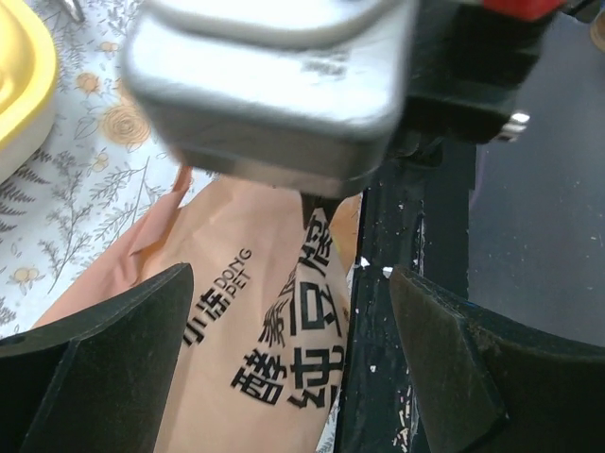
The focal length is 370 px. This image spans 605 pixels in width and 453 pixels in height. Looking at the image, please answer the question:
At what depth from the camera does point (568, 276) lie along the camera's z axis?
1.351ft

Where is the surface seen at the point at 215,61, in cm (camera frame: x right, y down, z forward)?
(-1.0, -2.2, 4.8)

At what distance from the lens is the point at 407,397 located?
33.1cm

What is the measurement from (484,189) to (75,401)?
1.446 feet

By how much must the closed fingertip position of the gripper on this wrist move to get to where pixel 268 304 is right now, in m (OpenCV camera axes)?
(-0.012, 0.021, 0.044)

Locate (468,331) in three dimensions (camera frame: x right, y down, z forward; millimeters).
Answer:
(40, 24, 85)

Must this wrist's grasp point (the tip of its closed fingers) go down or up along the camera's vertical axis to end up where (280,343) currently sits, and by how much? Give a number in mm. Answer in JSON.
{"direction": "down", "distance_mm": 34}

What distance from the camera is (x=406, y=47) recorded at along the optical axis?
0.154 ft

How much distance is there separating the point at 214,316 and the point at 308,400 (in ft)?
0.192

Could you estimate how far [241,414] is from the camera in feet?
0.522

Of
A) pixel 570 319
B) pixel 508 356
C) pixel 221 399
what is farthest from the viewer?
pixel 570 319

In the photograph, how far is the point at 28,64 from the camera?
0.244 m

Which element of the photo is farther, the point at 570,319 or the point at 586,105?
the point at 586,105

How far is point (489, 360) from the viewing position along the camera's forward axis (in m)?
0.075

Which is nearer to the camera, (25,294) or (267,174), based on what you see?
(267,174)

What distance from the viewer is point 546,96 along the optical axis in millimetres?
490

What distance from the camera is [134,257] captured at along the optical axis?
0.558ft

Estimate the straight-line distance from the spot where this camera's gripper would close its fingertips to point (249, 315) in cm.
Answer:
4.9

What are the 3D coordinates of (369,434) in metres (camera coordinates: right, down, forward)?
(0.063, 0.175, 0.314)

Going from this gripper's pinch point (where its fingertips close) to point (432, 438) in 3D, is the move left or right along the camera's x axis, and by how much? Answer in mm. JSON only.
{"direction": "right", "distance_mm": 41}

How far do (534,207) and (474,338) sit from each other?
42.6cm

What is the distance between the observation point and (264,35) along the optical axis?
46mm

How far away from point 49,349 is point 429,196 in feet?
1.268

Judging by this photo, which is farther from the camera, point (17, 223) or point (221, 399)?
point (17, 223)

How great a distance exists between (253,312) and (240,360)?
25mm

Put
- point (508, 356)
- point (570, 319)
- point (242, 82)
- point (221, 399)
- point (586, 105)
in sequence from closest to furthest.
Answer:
point (242, 82)
point (508, 356)
point (221, 399)
point (570, 319)
point (586, 105)

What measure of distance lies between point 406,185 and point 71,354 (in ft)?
1.216
